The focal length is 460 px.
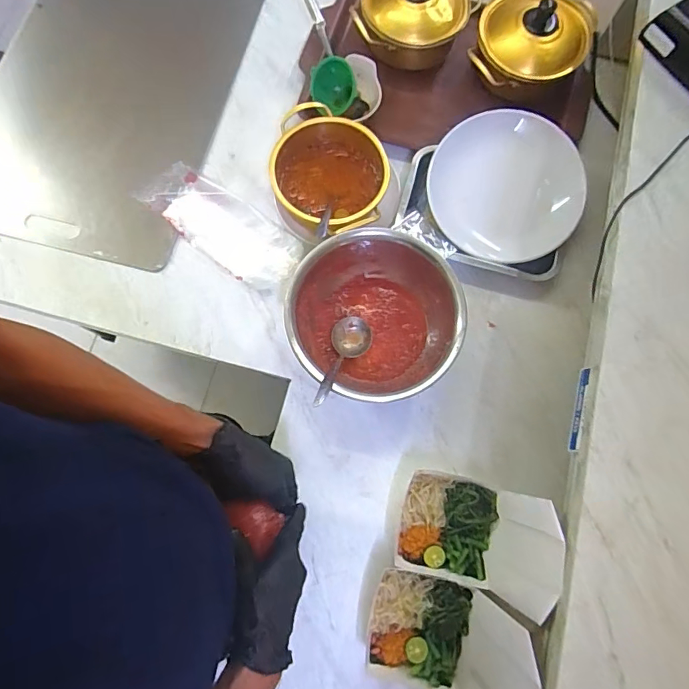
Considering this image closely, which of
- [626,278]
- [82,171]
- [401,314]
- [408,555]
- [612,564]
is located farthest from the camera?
[82,171]

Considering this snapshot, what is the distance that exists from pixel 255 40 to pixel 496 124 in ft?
1.52

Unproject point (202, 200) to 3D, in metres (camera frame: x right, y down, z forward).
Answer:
(-0.223, -0.226, 0.717)

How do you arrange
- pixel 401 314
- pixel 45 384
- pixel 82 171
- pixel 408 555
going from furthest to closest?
pixel 82 171, pixel 401 314, pixel 408 555, pixel 45 384

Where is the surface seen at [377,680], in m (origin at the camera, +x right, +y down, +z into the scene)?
(0.042, 0.427, 0.581)

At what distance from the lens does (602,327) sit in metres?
0.50

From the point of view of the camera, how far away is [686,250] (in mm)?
506

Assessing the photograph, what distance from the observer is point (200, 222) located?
2.364 ft

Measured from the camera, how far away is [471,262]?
69.3cm

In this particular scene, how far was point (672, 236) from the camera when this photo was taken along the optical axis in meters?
0.51

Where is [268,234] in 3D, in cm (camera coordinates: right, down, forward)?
(-12.0, -17.3, 72.0)

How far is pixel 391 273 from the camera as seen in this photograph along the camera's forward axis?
696 millimetres

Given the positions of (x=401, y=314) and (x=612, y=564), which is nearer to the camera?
(x=612, y=564)

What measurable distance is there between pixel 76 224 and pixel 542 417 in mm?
773

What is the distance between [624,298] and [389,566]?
1.400ft

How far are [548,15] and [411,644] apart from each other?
90.2cm

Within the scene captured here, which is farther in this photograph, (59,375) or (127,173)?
(127,173)

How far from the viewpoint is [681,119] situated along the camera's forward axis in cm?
53.7

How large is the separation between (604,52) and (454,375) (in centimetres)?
64.7

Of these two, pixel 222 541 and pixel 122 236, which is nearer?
pixel 222 541

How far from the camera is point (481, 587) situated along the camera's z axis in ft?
1.89

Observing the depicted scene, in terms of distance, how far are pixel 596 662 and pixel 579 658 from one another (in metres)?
0.01

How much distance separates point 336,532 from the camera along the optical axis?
2.077 ft
